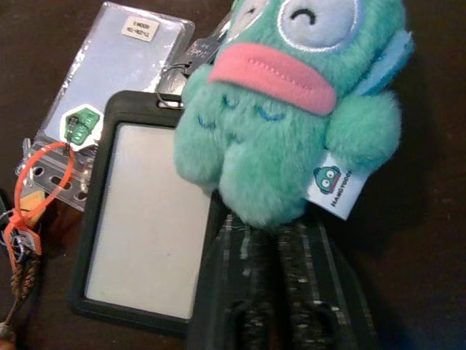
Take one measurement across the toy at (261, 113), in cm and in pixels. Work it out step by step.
Actual span ≈ 6.2 cm
Edges: (183, 113), (401, 113)
Span in the image = 401 − 183 = 218 px
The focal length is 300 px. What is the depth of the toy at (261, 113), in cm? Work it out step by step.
Distance from the camera = focal length × actual span ÷ span in the image = 300 × 6.2 ÷ 218 = 8.5 cm
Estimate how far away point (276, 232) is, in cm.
8.0
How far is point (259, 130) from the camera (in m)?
0.079
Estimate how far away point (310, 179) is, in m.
0.081
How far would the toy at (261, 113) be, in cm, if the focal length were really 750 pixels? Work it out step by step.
Distance from the camera = focal length × actual span ÷ span in the image = 750 × 6.2 ÷ 218 = 21.3 cm
